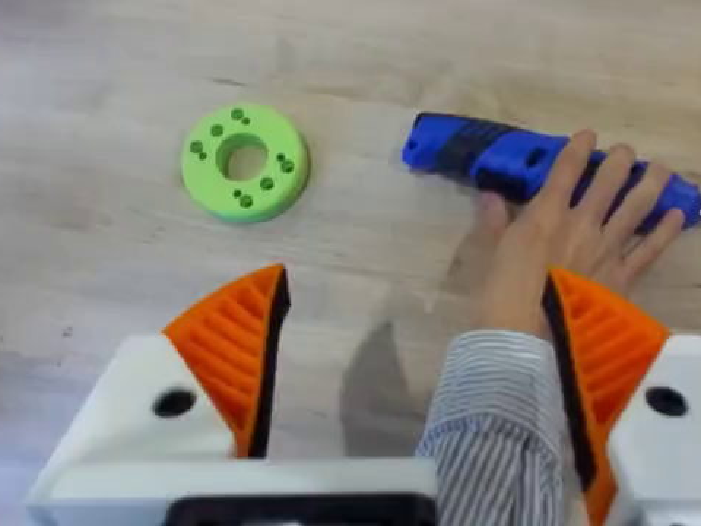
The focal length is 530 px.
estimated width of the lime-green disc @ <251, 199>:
8.4 cm
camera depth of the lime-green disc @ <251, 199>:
37.2 cm
